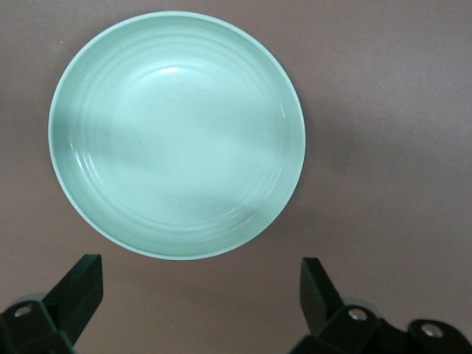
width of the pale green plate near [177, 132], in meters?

0.20 meters.

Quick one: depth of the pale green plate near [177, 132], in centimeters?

28 centimeters.

